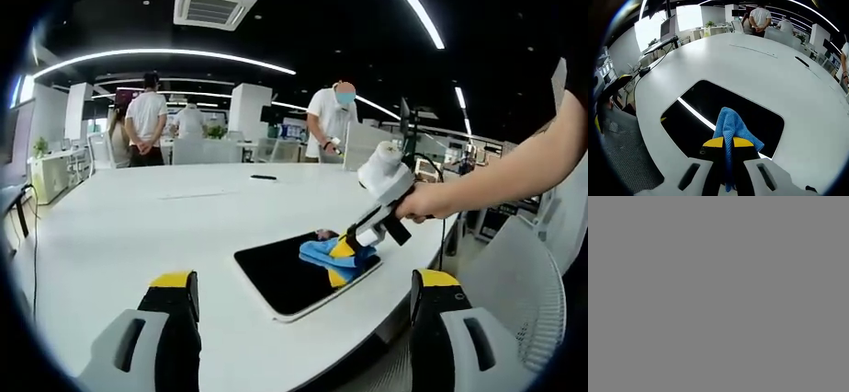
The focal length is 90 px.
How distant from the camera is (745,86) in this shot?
7.94 inches

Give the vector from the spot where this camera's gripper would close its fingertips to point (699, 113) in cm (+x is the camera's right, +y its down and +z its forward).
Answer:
(-5.6, -2.9, 3.1)

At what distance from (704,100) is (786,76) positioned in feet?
0.893

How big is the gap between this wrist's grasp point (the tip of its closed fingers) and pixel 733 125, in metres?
0.023

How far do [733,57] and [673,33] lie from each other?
66.1 cm

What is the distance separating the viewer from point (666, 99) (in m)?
0.193

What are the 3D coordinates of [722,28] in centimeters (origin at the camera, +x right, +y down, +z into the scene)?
(-3.6, -329.7, 302.7)

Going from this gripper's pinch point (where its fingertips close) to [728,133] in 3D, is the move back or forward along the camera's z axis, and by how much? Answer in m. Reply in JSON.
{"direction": "back", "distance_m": 0.023}

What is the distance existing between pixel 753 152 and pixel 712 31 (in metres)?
4.037

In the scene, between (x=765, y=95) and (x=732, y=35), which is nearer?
(x=765, y=95)

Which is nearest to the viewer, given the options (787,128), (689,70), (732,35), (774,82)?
(787,128)

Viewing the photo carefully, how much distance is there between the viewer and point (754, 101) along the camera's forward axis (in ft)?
0.557

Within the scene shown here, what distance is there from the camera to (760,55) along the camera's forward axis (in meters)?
0.331

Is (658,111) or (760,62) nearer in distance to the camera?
(658,111)

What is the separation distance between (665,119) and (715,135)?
0.390 feet

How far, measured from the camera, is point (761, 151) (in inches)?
4.07

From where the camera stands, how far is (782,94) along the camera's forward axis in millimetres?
179

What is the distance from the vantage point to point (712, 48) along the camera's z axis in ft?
1.370

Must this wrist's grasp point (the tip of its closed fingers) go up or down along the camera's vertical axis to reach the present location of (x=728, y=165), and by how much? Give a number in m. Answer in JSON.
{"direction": "down", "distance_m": 0.018}

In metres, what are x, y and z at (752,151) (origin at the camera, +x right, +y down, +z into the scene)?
(0.029, 0.051, 0.068)

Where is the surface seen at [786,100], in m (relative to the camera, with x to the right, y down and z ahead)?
(0.151, 0.003, 0.166)

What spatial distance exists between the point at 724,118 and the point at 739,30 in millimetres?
2202

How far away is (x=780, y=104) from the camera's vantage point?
0.160 m

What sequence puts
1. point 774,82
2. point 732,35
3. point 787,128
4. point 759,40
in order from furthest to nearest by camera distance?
point 732,35 → point 759,40 → point 774,82 → point 787,128

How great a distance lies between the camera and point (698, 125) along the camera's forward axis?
0.142 metres

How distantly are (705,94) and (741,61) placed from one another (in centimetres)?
19.6

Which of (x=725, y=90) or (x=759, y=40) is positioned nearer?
(x=725, y=90)
